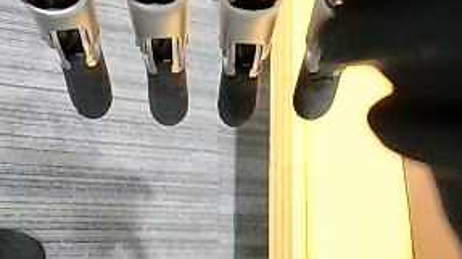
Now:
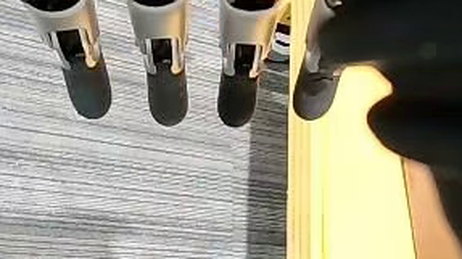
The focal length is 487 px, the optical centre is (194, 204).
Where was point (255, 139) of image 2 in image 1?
hidden
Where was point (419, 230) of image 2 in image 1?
[413, 175]
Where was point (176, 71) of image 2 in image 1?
on the gripper
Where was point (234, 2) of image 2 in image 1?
on the gripper
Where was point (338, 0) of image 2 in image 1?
on the gripper
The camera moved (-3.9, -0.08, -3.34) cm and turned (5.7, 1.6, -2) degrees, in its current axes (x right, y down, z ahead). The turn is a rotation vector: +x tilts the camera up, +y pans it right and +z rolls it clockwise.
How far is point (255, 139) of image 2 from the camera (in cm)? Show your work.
Match in image 1: hidden, so can't triangulate
Depth ≈ 73.9 cm
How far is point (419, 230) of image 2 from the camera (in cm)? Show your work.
Match in image 1: (413, 175)
Lens distortion: small
Corrected for the turn = (413, 175) rotated by (-5.7, -1.6, 2) degrees = (397, 231)
Parallax in x = 397 - 419 = -22 px
Pixels from centre = 397 - 194 = 203 px
Depth = (focal length · move right - pixels from centre · move ahead) / parallax = (487 · (-3.9) - 203 · (-3.34)) / (-22) = (-1899.3 - (-678.02)) / (-22) = -1221.28 / (-22) = 55.5 cm
